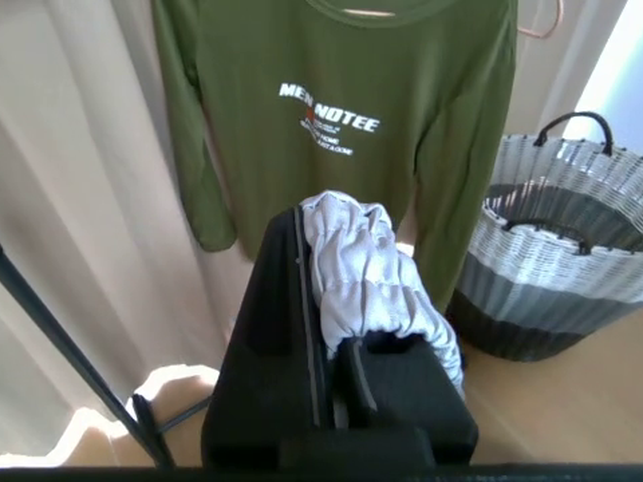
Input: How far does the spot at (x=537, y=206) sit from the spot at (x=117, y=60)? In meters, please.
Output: About 1.08 m.
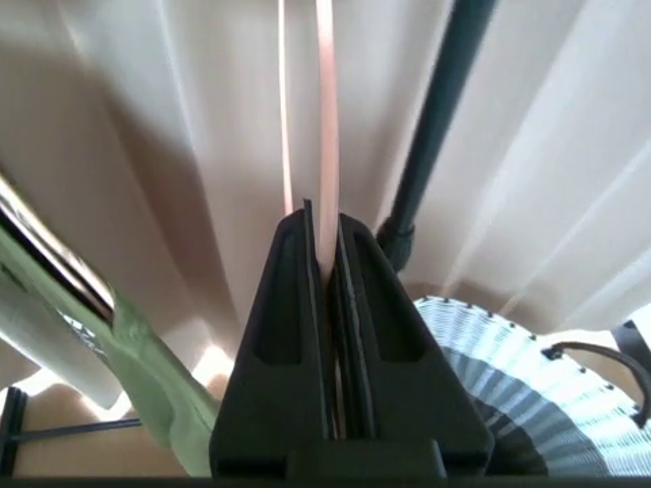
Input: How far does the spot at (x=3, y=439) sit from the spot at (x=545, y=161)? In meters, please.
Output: About 1.24 m.
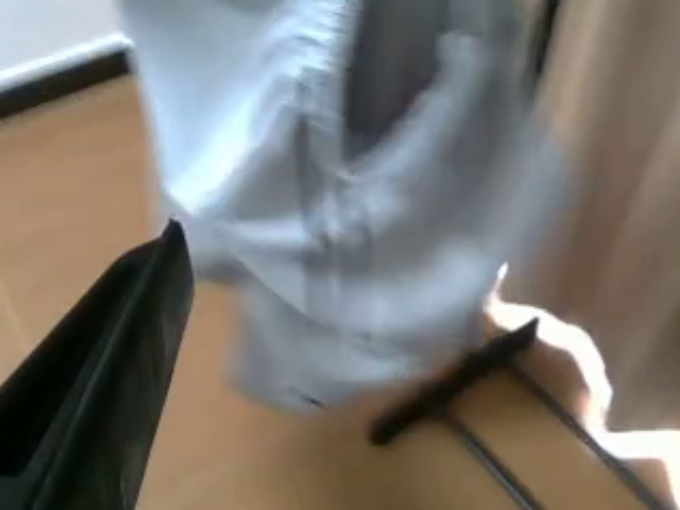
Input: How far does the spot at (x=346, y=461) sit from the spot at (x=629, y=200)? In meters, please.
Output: About 0.62 m.
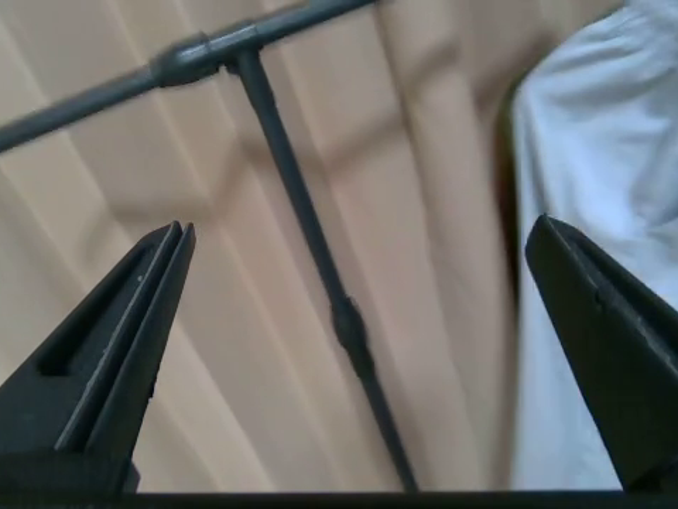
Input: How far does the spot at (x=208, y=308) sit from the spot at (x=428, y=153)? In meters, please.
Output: About 0.37 m.
